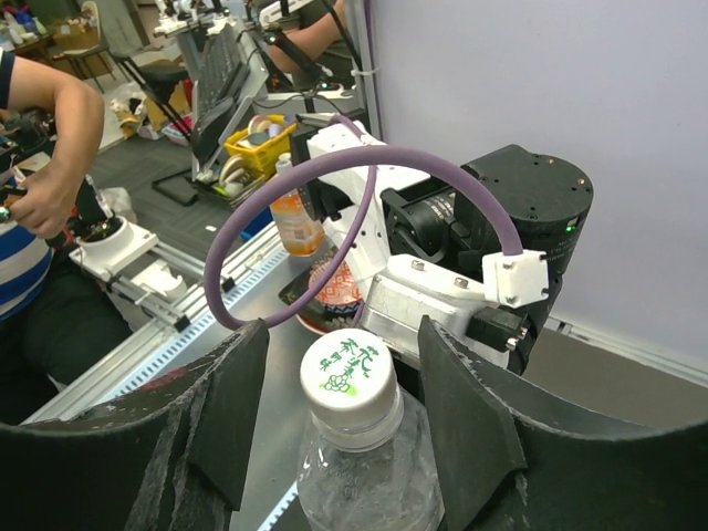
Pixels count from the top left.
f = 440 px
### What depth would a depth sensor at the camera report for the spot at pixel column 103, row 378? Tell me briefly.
Depth: 77.8 centimeters.

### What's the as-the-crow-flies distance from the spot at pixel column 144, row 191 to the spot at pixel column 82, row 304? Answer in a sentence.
I get 225.8 centimeters.

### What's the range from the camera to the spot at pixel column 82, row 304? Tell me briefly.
Depth: 94.4 centimeters.

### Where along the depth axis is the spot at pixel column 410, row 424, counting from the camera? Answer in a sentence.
It's roughly 16.0 centimeters from the lens.

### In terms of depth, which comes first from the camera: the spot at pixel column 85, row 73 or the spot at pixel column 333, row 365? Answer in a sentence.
The spot at pixel column 333, row 365 is nearer.

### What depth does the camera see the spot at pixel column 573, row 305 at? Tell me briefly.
Approximately 74.6 centimeters.

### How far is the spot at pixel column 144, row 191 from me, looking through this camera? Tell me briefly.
295.2 centimeters from the camera.

